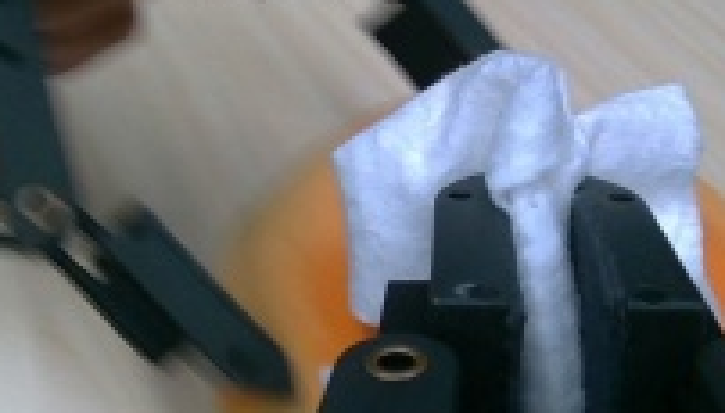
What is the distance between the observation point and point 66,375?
0.230 metres

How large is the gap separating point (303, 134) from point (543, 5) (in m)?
0.136

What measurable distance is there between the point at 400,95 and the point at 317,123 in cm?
3.7

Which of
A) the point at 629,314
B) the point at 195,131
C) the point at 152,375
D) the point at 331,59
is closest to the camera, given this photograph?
the point at 629,314

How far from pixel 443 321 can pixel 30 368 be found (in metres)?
0.190

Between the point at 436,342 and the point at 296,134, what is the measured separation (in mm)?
229

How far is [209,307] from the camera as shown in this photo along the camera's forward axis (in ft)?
0.401

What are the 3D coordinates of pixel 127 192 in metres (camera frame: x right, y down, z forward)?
(-0.078, -0.005, 0.273)

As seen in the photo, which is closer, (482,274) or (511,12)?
(482,274)

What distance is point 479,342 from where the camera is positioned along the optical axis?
0.072 meters

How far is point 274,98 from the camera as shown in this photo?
12.00 inches

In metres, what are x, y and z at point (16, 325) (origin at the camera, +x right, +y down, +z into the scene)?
(-0.099, 0.034, 0.240)

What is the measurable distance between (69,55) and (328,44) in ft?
0.495

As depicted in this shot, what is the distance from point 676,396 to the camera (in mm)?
70

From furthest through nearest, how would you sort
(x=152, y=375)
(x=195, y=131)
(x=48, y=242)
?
(x=195, y=131)
(x=152, y=375)
(x=48, y=242)

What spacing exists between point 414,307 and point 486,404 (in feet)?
0.042

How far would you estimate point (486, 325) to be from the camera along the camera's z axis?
0.071 meters

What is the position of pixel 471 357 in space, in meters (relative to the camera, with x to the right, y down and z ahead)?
(0.010, 0.014, 0.072)

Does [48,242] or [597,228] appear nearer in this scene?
[597,228]

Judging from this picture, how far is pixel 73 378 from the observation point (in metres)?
0.229

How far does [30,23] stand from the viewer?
0.123 m

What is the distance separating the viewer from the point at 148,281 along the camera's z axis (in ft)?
0.395
